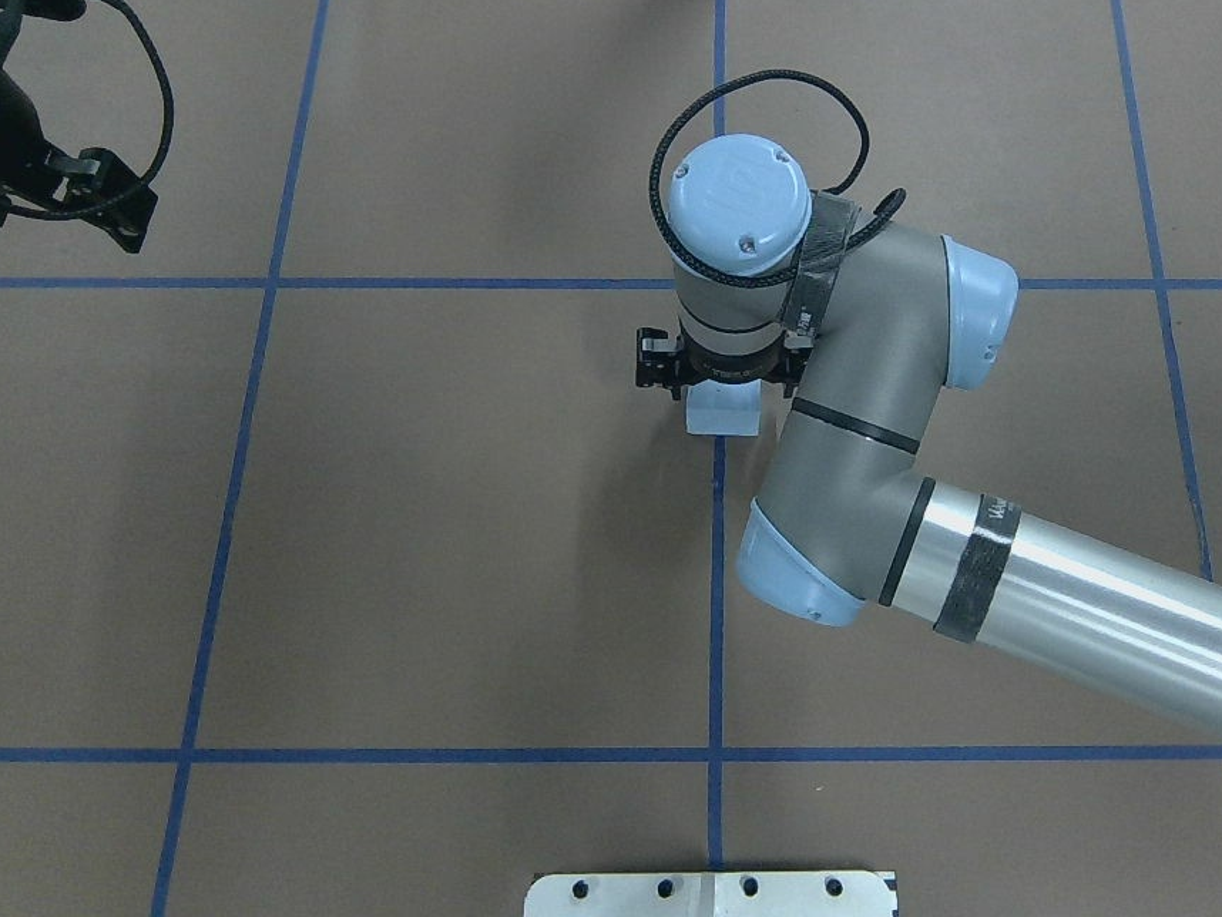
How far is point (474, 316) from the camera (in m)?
0.885
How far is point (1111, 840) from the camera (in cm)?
73.8
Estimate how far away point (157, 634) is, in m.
0.786
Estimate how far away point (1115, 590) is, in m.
0.499
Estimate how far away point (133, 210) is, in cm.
62.5
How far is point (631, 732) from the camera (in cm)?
76.2
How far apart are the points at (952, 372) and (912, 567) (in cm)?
10.7
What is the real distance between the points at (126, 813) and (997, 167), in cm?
89.9
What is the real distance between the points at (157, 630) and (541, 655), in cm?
30.5
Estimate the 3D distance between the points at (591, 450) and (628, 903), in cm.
34.7
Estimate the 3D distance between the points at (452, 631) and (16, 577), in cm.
35.1
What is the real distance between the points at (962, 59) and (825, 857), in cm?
74.1
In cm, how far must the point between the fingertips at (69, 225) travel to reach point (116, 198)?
10.7
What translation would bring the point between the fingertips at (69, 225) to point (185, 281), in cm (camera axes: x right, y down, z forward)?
-4.4, 1.0, 21.9
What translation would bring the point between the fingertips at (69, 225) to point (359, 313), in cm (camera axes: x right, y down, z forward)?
11.4, 4.0, 21.4
